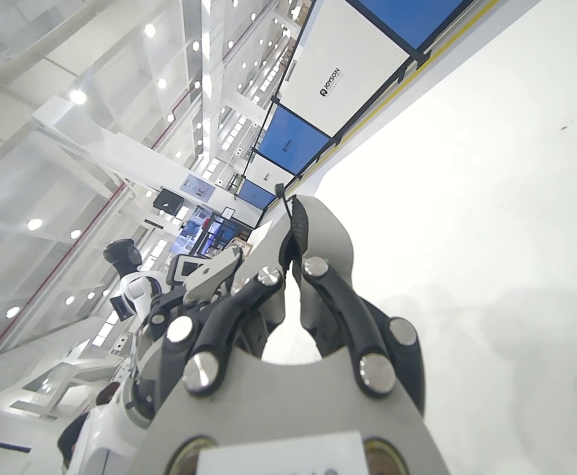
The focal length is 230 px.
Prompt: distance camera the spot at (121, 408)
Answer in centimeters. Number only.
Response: 22.6

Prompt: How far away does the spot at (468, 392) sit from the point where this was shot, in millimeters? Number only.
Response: 153

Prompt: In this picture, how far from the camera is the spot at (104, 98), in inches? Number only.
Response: 145.3

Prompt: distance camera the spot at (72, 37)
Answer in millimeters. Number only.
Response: 2887

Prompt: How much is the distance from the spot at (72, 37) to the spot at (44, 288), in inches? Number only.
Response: 154.8

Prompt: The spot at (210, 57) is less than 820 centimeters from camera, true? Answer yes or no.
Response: yes

